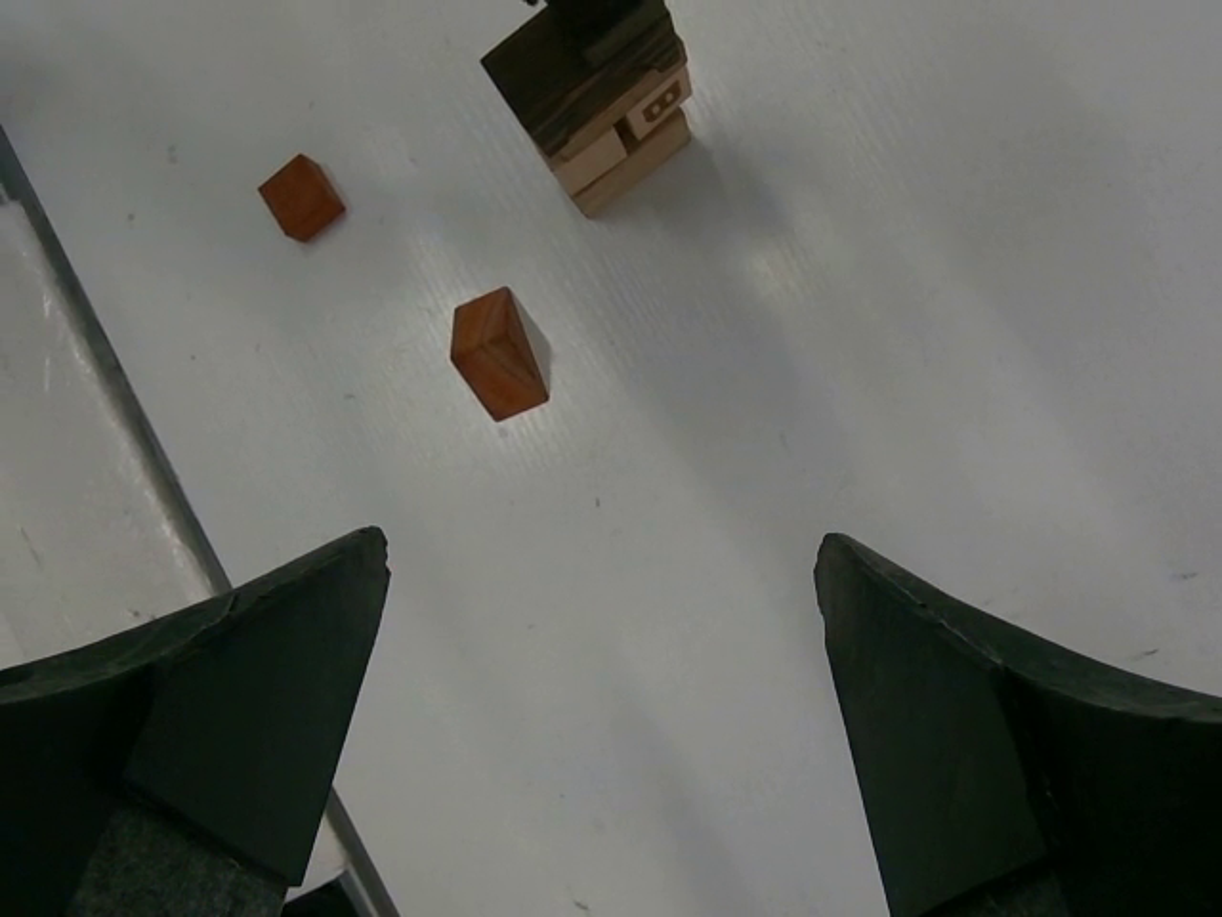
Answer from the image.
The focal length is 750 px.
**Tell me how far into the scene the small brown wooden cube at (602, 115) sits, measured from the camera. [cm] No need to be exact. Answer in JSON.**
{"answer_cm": 27}

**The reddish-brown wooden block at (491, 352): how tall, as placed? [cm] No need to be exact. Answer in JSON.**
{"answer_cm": 3}

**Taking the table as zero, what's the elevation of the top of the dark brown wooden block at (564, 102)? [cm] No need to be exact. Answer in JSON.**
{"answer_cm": 10}

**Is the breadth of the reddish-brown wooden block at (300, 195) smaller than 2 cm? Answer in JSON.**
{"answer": false}

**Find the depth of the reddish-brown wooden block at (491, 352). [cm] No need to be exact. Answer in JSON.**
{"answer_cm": 33}

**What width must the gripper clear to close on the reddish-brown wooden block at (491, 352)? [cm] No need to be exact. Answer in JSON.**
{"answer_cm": 3}

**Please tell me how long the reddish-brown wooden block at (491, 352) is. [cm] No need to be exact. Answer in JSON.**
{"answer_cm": 6}

